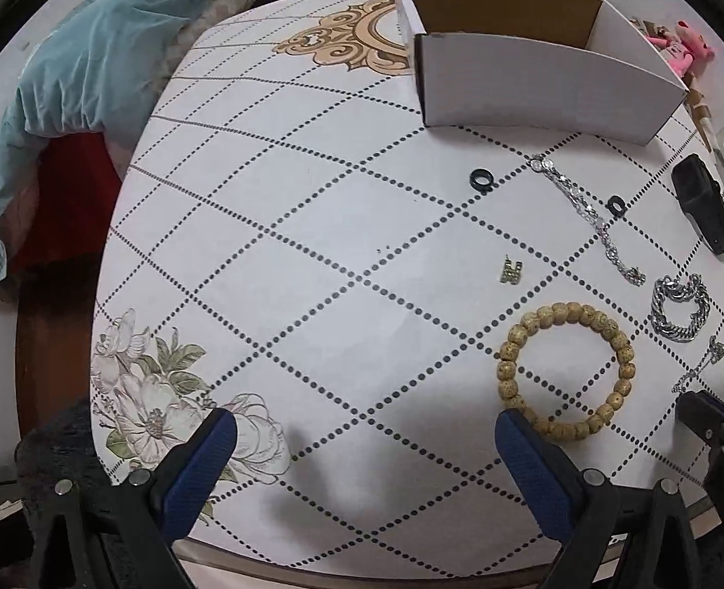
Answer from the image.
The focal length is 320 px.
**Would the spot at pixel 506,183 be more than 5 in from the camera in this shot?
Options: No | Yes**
Yes

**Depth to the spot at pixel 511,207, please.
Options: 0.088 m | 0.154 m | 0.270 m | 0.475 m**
0.154 m

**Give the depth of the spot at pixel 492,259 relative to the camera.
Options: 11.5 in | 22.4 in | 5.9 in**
5.9 in

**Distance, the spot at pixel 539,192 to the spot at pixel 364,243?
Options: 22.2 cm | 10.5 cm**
10.5 cm

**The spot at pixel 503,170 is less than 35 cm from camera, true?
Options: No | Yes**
Yes

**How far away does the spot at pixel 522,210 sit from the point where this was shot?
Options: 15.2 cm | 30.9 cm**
15.2 cm

